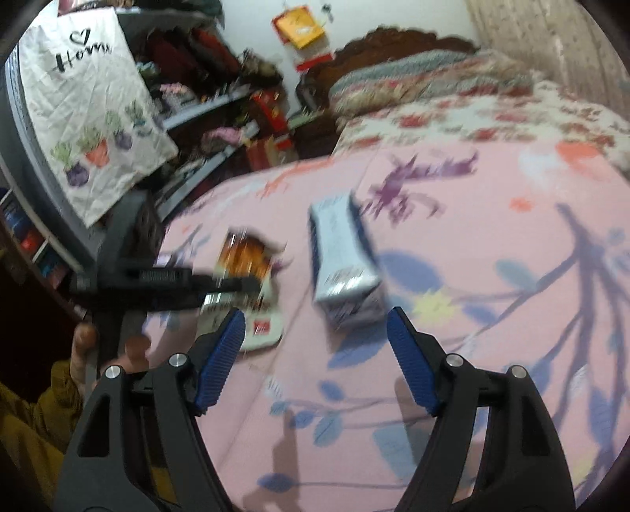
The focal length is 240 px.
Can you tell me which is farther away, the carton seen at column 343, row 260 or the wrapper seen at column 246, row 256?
the wrapper
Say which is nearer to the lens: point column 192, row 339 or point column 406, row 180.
point column 192, row 339
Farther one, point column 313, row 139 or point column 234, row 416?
point column 313, row 139
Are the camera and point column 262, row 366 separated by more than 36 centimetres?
no
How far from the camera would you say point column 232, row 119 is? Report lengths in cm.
roughly 182.1 centimetres
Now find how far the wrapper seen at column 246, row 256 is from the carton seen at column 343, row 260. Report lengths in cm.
roughly 11.6 centimetres
